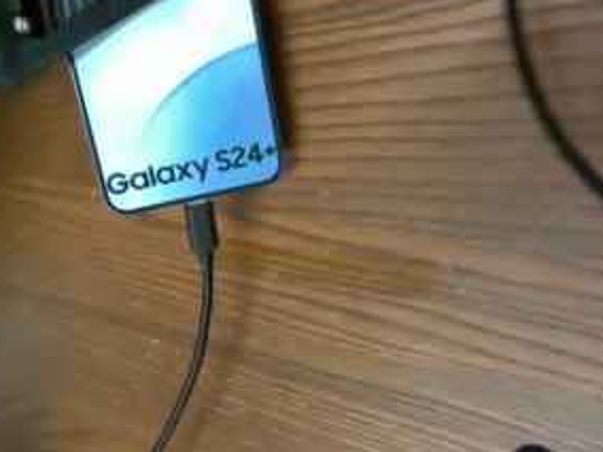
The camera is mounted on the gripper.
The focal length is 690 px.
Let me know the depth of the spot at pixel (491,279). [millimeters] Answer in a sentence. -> Along the camera's viewing axis, the spot at pixel (491,279) is 279 millimeters out.
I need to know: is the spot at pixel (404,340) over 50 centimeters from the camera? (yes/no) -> no
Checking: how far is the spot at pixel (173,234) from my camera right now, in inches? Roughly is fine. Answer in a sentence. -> The spot at pixel (173,234) lies at roughly 14 inches from the camera.
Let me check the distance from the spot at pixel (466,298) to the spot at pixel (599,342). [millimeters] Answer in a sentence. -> The direct distance between the spot at pixel (466,298) and the spot at pixel (599,342) works out to 47 millimeters.
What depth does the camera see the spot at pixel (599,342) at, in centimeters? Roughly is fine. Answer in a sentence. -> The estimated depth of the spot at pixel (599,342) from the camera is 27 centimeters.
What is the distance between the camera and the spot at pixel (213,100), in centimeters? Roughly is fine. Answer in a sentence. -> Measured from the camera, the spot at pixel (213,100) is 27 centimeters away.
